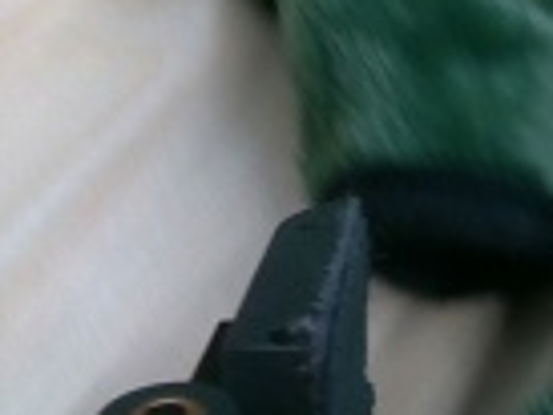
pixel (341, 98) distance to camera (meters):
0.141
pixel (450, 46) depth (meters):
0.139
depth to pixel (421, 243) (meters):
0.144
d(pixel (421, 243), pixel (450, 46)) (meters):
0.033
pixel (373, 74) z-depth (meters):
0.139
pixel (341, 98) to pixel (115, 384) dist (meters):
0.058
